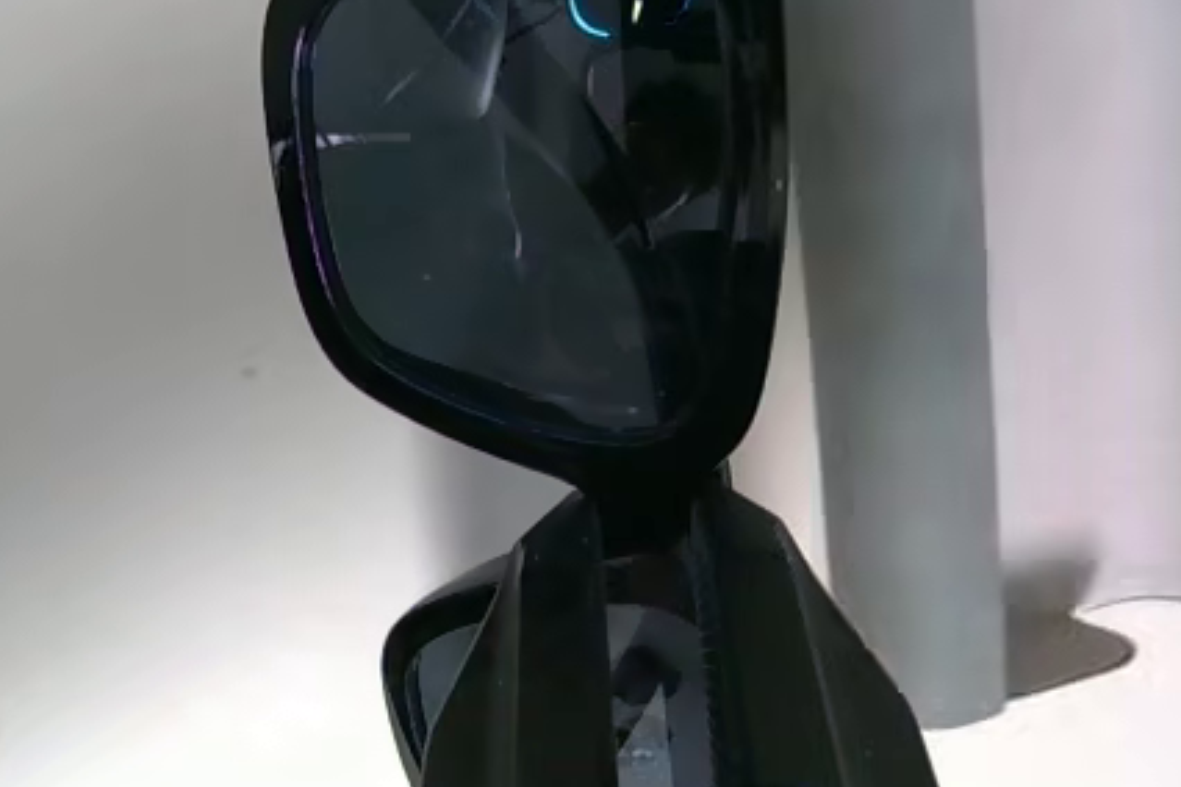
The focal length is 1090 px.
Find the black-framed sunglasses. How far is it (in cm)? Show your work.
Location: (533, 164)
Endpoints: (270, 152), (785, 152)
Apparent span = 785 - 270 = 515 px
True span: about 5.7 cm
Depth = focal length * true span / apparent span = 1090 * 5.7 / 515 = 12.1 cm
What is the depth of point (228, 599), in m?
0.180
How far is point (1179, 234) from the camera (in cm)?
21.2
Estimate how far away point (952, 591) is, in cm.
18.7
